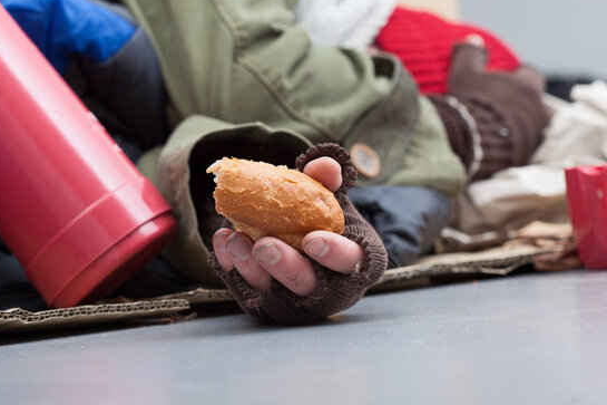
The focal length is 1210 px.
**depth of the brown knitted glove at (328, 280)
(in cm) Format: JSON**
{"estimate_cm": 74.9}

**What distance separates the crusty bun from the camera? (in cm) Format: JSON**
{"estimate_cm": 72.1}

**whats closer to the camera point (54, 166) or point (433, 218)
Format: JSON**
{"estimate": "point (54, 166)"}

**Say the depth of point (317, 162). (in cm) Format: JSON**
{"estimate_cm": 75.7}

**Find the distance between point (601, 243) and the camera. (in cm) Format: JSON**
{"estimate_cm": 100.3}

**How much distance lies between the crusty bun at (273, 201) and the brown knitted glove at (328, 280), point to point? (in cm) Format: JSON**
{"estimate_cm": 6.6}

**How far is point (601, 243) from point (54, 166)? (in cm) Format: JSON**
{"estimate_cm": 45.4}

